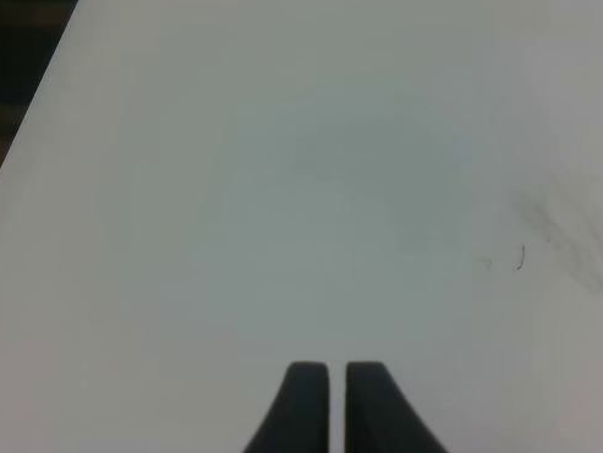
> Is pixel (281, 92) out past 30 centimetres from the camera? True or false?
True.
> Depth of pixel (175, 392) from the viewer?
About 35.6 centimetres.
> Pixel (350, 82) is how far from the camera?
About 43.1 centimetres.
